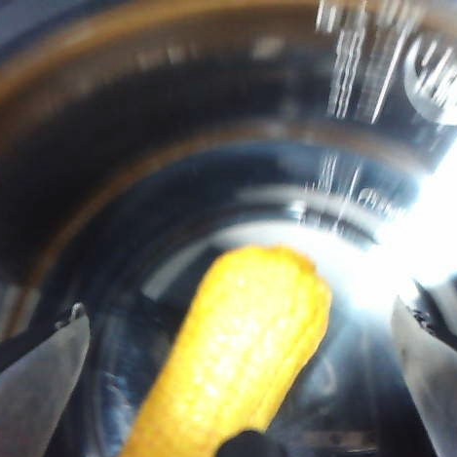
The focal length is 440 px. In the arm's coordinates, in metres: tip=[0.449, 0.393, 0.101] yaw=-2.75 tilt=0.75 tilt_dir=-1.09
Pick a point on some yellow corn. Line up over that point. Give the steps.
Yellow corn: at (245, 341)
Spot straight below the gripper: (243, 317)
Gap right in the picture ~ 0.001 m
Gap up in the picture ~ -0.008 m
Picture right, in the arm's axes = (cos(yaw), sin(yaw)) = (cos(-2.75), sin(-2.75)) = (-0.924, -0.382)
Picture up, in the arm's axes = (-sin(yaw), cos(yaw)) = (0.382, -0.924)
Move = gap right * picture right + gap up * picture up = 0.001 * (-0.924, -0.382) + (-0.008) * (0.382, -0.924) = (-0.004, 0.007) m
Goal = tip + move = (0.449, 0.393) + (-0.004, 0.007) = (0.445, 0.400) m
Length of the move = sqrt((-0.004)**2 + 0.007**2) = 0.008 m
Already lined up (within 0.02 m)? 0.008 < 0.02, so yes
